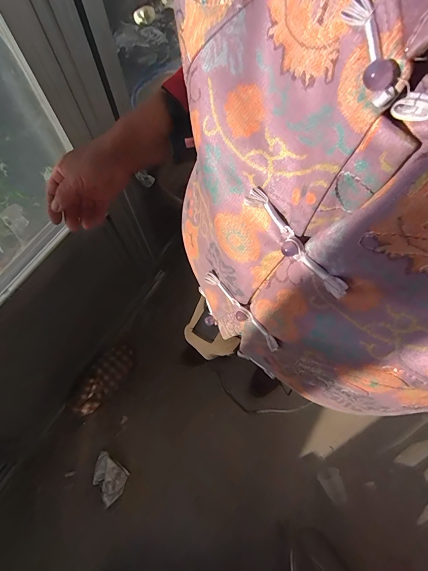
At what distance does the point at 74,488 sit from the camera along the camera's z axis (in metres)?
1.095

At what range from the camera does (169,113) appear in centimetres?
39.6

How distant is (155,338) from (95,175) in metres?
0.894

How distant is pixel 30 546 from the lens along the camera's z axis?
1.030m

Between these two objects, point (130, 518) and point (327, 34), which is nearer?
point (327, 34)

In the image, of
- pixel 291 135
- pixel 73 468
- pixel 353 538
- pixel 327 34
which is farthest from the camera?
pixel 73 468

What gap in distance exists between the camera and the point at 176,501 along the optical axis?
3.436 feet

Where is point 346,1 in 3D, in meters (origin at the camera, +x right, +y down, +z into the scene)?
(0.055, -0.117, 0.128)

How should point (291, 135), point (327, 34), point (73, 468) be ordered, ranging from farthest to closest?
point (73, 468)
point (291, 135)
point (327, 34)

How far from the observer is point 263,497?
1059 mm

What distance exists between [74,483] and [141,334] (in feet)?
1.834

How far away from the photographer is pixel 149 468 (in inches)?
43.40

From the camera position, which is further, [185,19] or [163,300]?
[163,300]

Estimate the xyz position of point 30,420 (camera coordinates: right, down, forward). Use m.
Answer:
(-0.658, 0.484, 1.117)

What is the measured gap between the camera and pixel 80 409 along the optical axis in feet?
3.751

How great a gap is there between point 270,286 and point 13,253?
2567 millimetres

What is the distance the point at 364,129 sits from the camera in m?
0.128

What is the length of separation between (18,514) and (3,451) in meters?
0.230

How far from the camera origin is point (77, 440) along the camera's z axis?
116.0 centimetres

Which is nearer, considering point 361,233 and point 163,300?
point 361,233

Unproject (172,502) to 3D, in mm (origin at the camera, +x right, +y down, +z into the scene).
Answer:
(-140, 729, 1047)

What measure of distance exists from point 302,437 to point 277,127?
3.975 ft

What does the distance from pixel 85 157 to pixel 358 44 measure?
356mm
